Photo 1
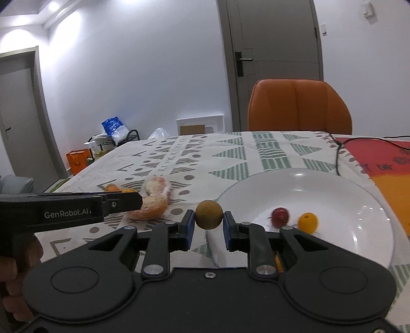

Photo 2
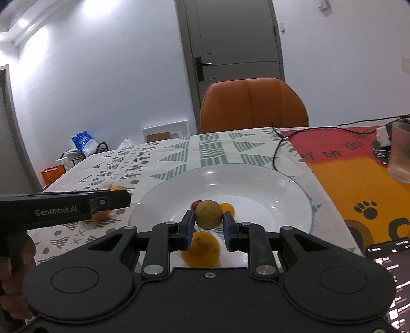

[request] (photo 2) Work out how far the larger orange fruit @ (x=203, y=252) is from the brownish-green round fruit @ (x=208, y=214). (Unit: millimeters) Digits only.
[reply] 55
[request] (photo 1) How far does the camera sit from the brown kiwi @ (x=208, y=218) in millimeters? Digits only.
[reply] 126
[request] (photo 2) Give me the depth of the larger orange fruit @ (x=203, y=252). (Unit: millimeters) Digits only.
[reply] 159
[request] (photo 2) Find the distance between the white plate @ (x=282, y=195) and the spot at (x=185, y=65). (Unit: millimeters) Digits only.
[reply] 1631
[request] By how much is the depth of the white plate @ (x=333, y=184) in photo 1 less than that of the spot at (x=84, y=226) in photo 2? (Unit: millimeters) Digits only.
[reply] 36
